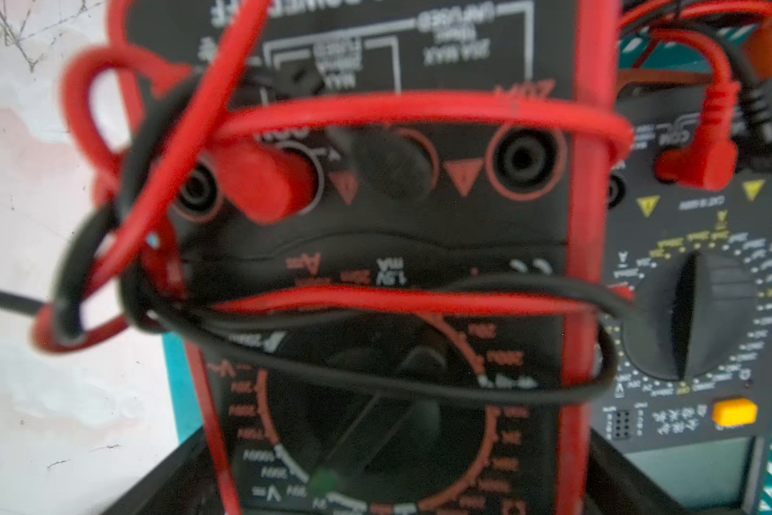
**Question:** Under 3 inches from my fingertips to the red-cased multimeter near <384, 21>?
**Answer:** No

